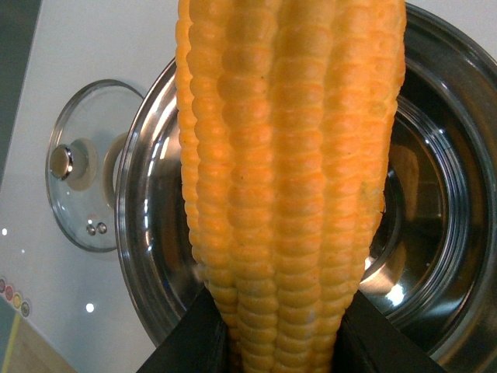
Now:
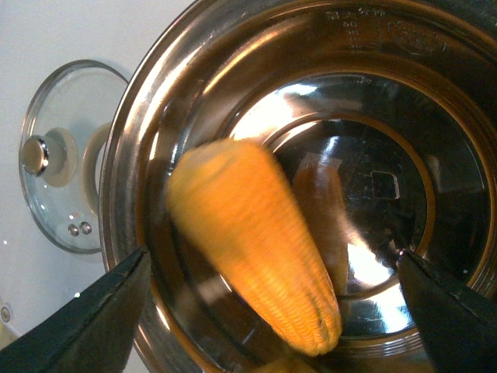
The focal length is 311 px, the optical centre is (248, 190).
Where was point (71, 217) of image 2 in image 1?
[89, 219]
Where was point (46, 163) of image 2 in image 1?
[70, 169]
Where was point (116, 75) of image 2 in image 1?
[134, 93]
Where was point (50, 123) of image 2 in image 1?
[75, 134]
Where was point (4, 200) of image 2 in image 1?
[30, 204]
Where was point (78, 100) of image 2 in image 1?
[100, 114]
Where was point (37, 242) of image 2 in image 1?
[58, 242]
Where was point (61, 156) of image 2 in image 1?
[84, 163]
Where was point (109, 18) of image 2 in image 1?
[131, 43]
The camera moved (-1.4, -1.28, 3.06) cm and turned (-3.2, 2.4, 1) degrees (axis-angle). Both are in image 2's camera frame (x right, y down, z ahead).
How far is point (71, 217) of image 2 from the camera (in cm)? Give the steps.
Match in image 1: (89, 219)
Lens distortion: small
With the camera's turn undone = (89, 219) rotated by (3.2, -2.4, -1) degrees = (73, 205)
Parallax in y = 205 − 217 = -12 px
Pixels from centre = 205 − 190 = 15 px
Depth = (focal length × move down − pixels from centre × move ahead) / parallax = (311 × (-1.28) − 15 × 3.06) / (-12) = (-398.08 − 45.9) / (-12) = -443.98 / (-12) = 37.0 cm
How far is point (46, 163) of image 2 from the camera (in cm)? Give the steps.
Match in image 1: (70, 169)
Lens distortion: small
With the camera's turn undone = (70, 169) rotated by (3.2, -2.4, -1) degrees = (51, 154)
Parallax in y = 154 − 163 = -9 px, too small to triangulate
Depth by eye ≈ 32.2 cm
